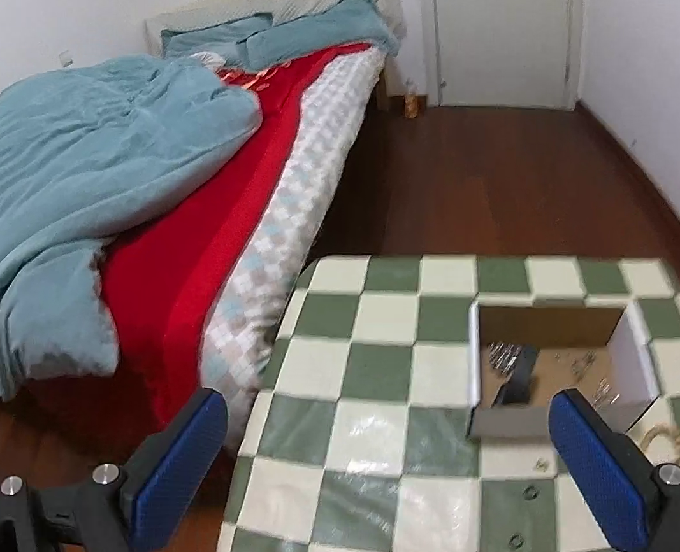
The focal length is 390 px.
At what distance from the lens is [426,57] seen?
6.471 feet

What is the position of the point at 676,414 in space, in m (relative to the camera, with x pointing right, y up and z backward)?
(0.370, -0.159, -0.295)

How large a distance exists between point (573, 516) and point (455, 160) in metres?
1.599

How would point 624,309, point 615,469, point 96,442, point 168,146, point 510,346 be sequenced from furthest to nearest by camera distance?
point 96,442
point 168,146
point 510,346
point 624,309
point 615,469

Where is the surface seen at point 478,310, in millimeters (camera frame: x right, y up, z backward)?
(143, -36, -389)

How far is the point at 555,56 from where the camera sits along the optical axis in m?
1.765

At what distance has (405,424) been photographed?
378 millimetres

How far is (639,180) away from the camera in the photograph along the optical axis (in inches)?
51.39

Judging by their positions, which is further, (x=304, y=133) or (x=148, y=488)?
(x=304, y=133)

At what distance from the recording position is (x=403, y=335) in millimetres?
463

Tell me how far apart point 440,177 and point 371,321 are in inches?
47.92

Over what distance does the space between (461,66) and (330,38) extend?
2.736ft

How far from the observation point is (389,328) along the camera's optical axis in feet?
1.555

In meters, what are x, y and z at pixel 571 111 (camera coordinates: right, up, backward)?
(1.413, 1.043, -1.963)

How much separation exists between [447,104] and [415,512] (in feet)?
7.608

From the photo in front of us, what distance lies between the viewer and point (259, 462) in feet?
1.220

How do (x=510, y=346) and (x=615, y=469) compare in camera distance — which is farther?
(x=510, y=346)

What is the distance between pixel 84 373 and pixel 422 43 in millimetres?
2223

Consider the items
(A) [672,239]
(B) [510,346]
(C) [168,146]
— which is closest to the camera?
(B) [510,346]

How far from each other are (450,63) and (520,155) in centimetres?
79.5

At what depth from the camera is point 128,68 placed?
1.077m

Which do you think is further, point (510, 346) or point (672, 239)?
point (672, 239)

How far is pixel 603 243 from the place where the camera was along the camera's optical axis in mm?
1120
